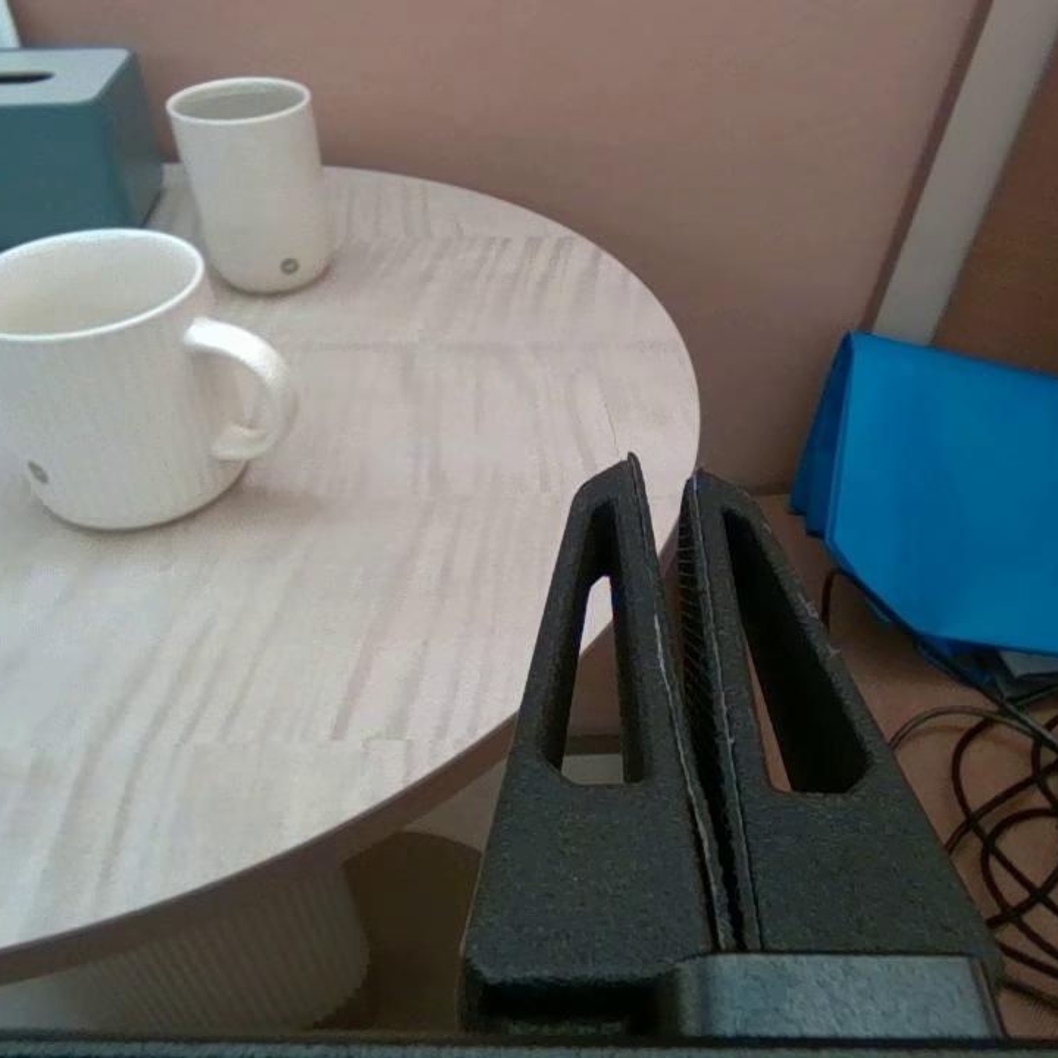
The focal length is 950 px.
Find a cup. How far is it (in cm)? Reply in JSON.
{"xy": [108, 362], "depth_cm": 34.6}
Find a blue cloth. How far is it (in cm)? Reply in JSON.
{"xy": [997, 490], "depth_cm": 71.8}
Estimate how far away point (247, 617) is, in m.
0.36
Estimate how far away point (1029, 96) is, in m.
0.69
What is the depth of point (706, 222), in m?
0.78
